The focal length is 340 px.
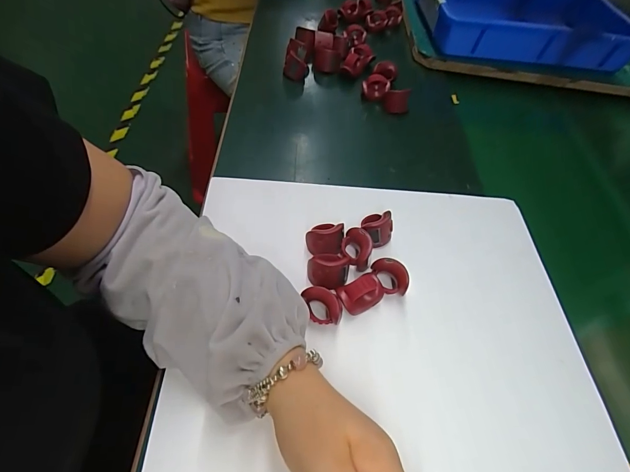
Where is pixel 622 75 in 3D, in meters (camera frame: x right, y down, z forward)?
(0.573, -0.298, 0.639)

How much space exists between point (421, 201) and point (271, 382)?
10.94 inches

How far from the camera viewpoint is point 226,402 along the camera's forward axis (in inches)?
9.16

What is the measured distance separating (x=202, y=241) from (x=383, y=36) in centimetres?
56.3

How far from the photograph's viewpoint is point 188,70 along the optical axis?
3.165 feet

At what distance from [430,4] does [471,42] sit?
0.357ft

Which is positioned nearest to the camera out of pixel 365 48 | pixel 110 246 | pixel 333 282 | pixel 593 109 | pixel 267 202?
pixel 110 246

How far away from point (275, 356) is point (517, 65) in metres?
0.623

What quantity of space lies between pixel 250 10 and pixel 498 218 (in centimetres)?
73.5

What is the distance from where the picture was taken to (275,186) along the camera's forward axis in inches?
15.94

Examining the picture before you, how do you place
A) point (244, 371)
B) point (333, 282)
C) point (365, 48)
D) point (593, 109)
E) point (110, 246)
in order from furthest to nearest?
1. point (593, 109)
2. point (365, 48)
3. point (333, 282)
4. point (110, 246)
5. point (244, 371)

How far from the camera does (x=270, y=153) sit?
66.8 centimetres

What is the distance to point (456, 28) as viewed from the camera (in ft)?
1.732

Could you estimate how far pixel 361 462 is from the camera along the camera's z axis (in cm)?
19.1

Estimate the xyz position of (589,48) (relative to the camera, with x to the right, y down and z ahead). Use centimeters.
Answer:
(45.1, -30.9, 56.5)

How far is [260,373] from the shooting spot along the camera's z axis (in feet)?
0.753

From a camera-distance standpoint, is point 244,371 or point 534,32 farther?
point 534,32

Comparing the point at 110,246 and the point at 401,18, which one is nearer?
the point at 110,246

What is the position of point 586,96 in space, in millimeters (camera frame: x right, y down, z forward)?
(472, -242, 597)

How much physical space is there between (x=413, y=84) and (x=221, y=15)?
21.29 inches

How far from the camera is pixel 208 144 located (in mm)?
1079

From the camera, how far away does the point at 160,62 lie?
5.833ft
